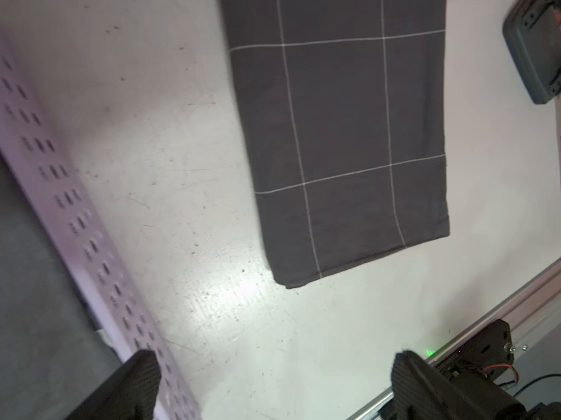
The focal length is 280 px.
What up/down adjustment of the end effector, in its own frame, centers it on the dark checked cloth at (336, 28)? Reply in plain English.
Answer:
From the hand camera's perspective, the dark checked cloth at (336, 28) is offset from the gripper centerline by 107 mm up.
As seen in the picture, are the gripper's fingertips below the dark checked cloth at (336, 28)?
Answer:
Yes.
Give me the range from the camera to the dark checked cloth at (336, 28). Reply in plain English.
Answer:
In camera coordinates, the dark checked cloth at (336, 28) has a depth of 224 mm.
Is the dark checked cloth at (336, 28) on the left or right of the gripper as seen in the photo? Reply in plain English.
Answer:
To reach the dark checked cloth at (336, 28), the hand has to go right.
